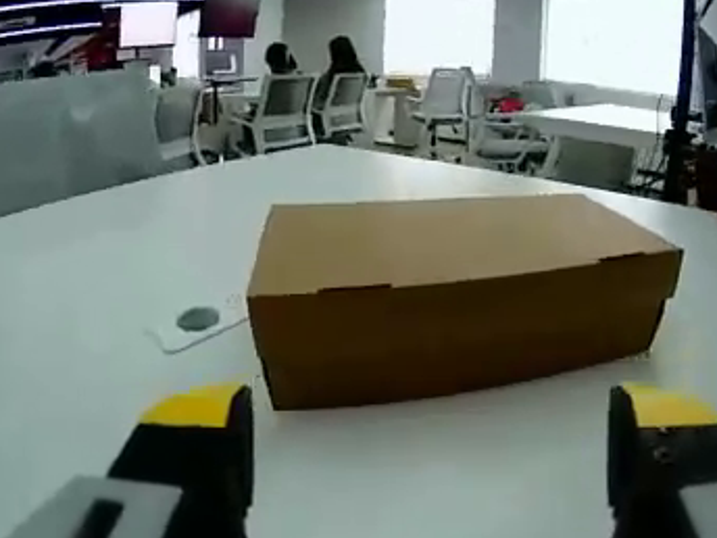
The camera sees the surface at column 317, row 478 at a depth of 23 cm.
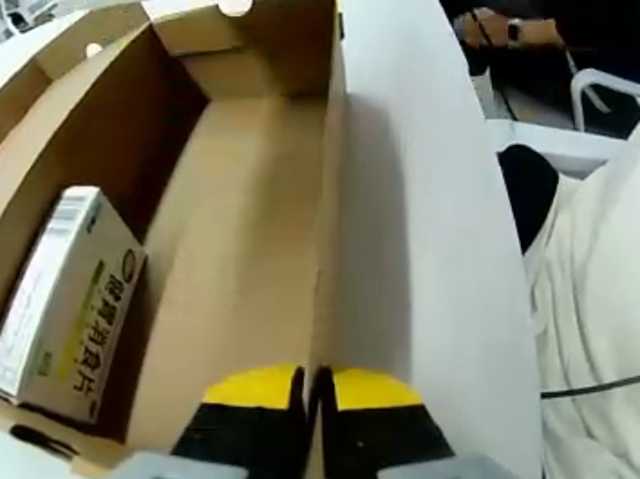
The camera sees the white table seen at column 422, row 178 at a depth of 25 cm.
